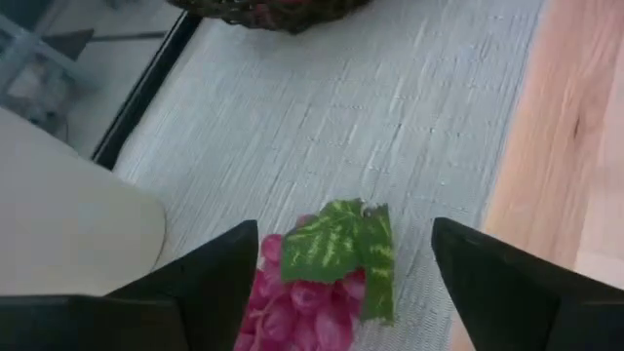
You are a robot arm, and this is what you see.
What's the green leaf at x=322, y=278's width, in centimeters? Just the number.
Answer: 3.6
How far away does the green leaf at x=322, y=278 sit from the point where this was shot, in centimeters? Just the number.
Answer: 14.5
